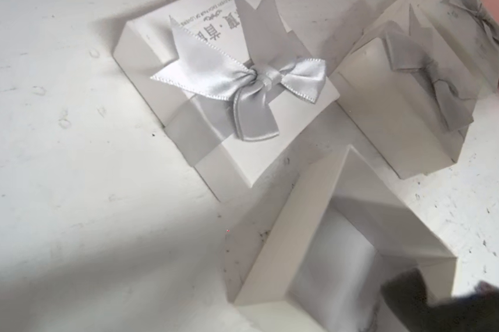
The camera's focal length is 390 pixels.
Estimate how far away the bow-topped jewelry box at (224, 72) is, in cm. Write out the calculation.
Actual span ≈ 7.2 cm
Edge pixels: (171, 4), (284, 149)
Apparent span = √((284 − 171)² + (149 − 4)²) = 184 px
Depth = focal length × actual span / apparent span = 390 × 7.2 / 184 = 15.3 cm
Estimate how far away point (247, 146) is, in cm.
15.1
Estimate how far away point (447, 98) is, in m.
0.20
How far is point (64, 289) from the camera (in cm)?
12.7
